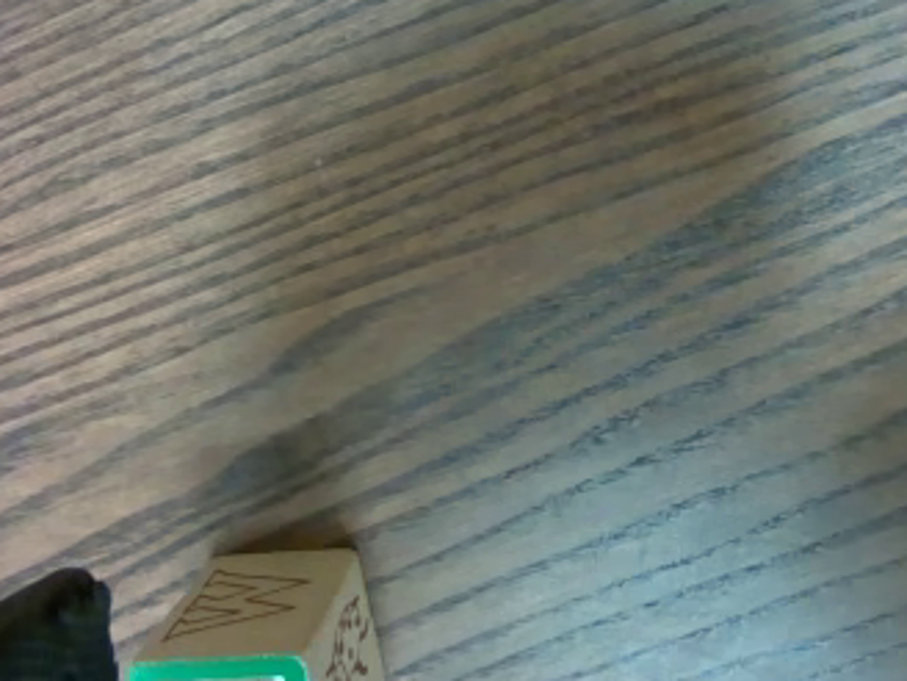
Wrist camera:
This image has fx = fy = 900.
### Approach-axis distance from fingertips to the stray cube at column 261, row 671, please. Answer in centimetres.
3.1 centimetres

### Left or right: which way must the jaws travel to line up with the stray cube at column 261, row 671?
left

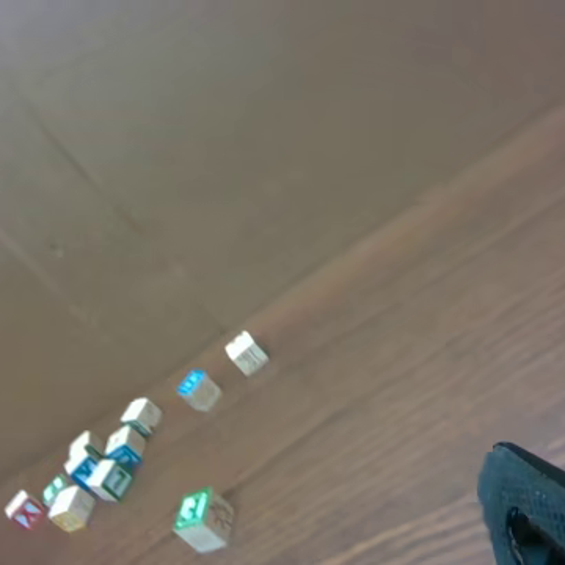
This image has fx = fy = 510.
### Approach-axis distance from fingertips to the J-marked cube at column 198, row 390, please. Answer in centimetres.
36.6 centimetres

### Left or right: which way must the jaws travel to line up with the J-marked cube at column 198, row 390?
left

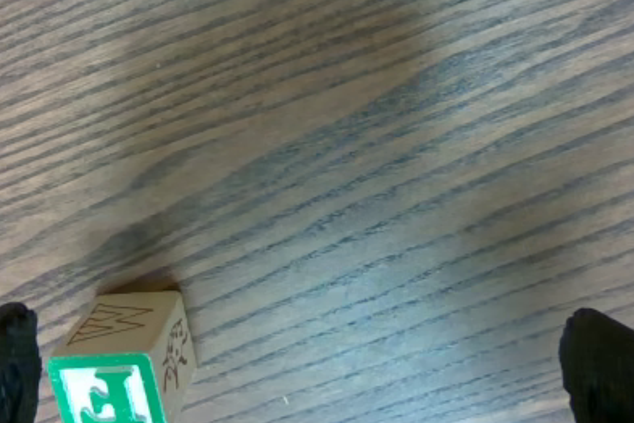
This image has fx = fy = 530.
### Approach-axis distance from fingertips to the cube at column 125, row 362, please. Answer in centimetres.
3.1 centimetres

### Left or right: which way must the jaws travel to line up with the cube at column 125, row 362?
left

